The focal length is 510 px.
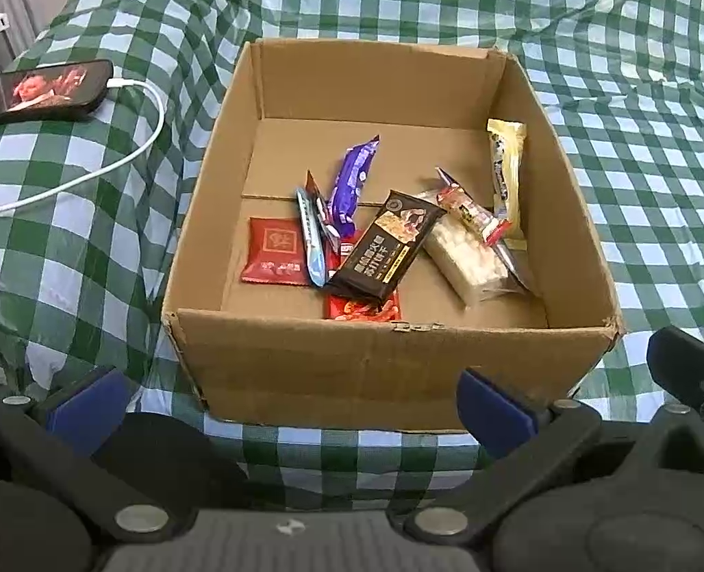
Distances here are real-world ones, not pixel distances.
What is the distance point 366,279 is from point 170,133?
25.6 centimetres

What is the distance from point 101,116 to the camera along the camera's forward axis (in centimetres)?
37.4

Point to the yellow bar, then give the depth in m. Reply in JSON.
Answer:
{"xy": [506, 166], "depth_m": 0.439}

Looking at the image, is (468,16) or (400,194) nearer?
(400,194)

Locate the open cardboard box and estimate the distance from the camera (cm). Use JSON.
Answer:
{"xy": [378, 358], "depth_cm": 29.9}

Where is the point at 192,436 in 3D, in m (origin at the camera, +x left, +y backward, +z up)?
(0.119, -0.365, -0.117)

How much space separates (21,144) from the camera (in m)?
0.323

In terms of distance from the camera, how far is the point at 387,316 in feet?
1.272

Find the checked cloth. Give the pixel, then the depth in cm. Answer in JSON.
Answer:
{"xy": [686, 214], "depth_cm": 52.1}

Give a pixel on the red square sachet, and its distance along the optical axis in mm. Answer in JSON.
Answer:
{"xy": [273, 249], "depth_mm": 426}

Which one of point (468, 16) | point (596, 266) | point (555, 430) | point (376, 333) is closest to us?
point (555, 430)

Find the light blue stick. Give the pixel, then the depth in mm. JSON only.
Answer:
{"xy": [313, 242], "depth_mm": 425}

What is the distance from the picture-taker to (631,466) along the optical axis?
73 millimetres

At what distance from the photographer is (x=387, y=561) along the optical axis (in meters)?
0.055

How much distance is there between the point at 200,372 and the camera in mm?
319

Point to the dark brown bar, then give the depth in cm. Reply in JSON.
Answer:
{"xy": [388, 245], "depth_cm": 40.4}

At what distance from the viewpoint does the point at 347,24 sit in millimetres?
707

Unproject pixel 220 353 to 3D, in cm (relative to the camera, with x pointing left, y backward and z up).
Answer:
(7.8, -29.9, -4.1)

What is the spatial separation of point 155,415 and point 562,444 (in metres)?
0.346

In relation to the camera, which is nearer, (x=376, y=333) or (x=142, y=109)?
(x=376, y=333)

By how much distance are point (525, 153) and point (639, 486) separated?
433mm

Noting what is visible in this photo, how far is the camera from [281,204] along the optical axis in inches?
18.58

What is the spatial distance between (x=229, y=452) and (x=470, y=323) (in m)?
0.216
